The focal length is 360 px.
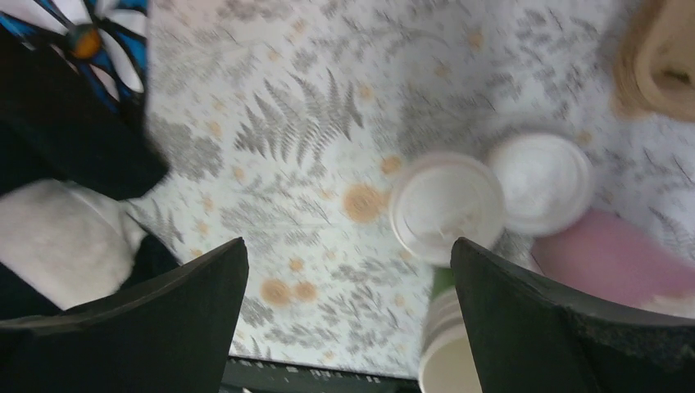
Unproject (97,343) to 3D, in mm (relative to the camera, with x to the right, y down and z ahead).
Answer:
(-44, 25, 61)

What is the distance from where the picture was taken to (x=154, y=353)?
0.260ft

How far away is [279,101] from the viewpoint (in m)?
0.392

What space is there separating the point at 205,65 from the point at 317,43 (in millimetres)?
133

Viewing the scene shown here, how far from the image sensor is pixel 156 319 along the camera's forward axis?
0.261 ft

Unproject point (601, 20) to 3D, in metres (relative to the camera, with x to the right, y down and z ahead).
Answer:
(0.223, -0.161, 0.313)

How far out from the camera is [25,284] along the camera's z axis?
0.372 metres

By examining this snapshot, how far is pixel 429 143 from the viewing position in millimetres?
372

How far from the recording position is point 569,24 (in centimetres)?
31.8

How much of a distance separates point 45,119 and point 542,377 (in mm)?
452

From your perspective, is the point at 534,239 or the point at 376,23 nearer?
the point at 376,23

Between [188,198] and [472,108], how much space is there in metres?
0.354

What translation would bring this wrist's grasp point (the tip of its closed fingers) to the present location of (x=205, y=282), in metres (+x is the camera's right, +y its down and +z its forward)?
(-0.043, 0.006, -0.044)

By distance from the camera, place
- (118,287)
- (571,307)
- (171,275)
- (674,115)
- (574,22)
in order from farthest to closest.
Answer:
(118,287) > (574,22) > (674,115) > (171,275) > (571,307)

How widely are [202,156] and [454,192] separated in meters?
0.311

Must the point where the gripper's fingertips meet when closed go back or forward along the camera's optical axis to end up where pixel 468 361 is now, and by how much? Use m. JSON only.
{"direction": "forward", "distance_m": 0.107}

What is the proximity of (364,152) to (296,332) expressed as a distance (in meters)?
0.261

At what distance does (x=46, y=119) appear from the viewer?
13.62 inches

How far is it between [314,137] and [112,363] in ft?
1.131

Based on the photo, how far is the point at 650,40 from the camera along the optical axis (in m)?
0.251

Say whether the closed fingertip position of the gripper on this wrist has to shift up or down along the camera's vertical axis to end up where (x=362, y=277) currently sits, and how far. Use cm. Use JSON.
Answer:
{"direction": "down", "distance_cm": 7.6}

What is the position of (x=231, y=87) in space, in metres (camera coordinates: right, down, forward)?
(-0.135, -0.128, 0.398)

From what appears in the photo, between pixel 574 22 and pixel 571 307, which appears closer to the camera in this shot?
pixel 571 307

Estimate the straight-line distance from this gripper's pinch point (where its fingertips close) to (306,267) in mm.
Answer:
307

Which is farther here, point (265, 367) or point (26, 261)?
point (265, 367)

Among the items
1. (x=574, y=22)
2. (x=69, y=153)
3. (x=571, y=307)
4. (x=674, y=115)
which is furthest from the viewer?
(x=69, y=153)

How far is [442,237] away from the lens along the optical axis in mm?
276
